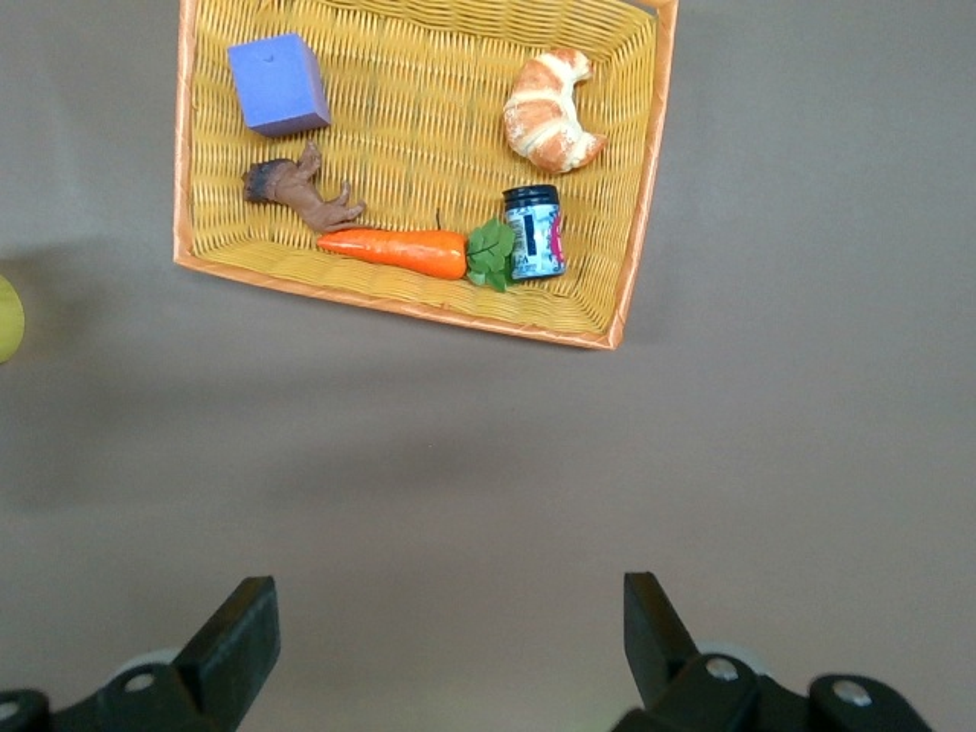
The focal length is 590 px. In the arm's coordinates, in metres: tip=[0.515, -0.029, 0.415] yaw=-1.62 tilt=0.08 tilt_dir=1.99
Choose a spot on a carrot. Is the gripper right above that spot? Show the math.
Carrot: pixel (435, 252)
Where the gripper would land: (507, 366)
Error right in the picture ≈ -0.062 m
Error up in the picture ≈ 0.106 m
Picture right, in the arm's axes = (cos(yaw), sin(yaw)) = (cos(-1.62), sin(-1.62)) = (-0.049, -0.999)
Picture up, in the arm's axes = (-sin(yaw), cos(yaw)) = (0.999, -0.049)
Move = error right × picture right + error up × picture up = -0.062 × (-0.049, -0.999) + 0.106 × (0.999, -0.049) = (0.109, 0.057) m
Target = tip + move = (0.515, -0.029) + (0.109, 0.057) = (0.624, 0.028) m
Distance to move = √(0.109² + 0.057²) = 0.123 m
Lined up (within 0.02 m)? 0.123 ≥ 0.02, so no
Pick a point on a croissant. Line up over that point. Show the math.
Croissant: pixel (543, 130)
Where the gripper would land: (507, 366)
Error right in the picture ≈ 0.033 m
Error up in the picture ≈ 0.204 m
Picture right, in the arm's axes = (cos(yaw), sin(yaw)) = (cos(-1.62), sin(-1.62)) = (-0.049, -0.999)
Picture up, in the arm's axes = (-sin(yaw), cos(yaw)) = (0.999, -0.049)
Move = error right × picture right + error up × picture up = 0.033 × (-0.049, -0.999) + 0.204 × (0.999, -0.049) = (0.202, -0.043) m
Target = tip + move = (0.515, -0.029) + (0.202, -0.043) = (0.717, -0.072) m
Distance to move = √(0.202² + (-0.043)²) = 0.207 m
Lined up before the move (within 0.02 m)? 0.207 ≥ 0.02, so no
